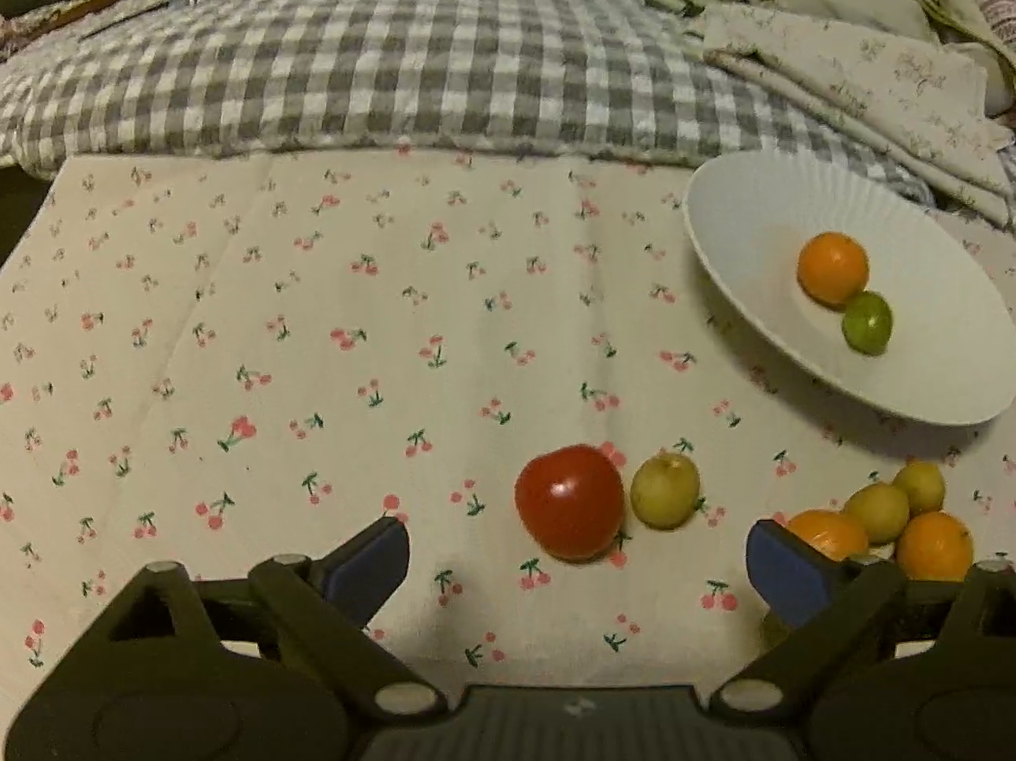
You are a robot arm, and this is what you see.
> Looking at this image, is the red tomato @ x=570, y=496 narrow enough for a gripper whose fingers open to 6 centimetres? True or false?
True.
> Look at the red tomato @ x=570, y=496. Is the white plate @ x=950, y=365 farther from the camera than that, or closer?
Farther.
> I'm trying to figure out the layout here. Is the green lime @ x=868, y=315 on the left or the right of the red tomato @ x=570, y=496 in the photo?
Right.
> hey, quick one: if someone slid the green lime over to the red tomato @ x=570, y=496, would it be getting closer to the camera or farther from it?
Closer.
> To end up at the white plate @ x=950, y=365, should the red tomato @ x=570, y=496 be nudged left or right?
Right.
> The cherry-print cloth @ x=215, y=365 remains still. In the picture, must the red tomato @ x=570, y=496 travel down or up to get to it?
Up.
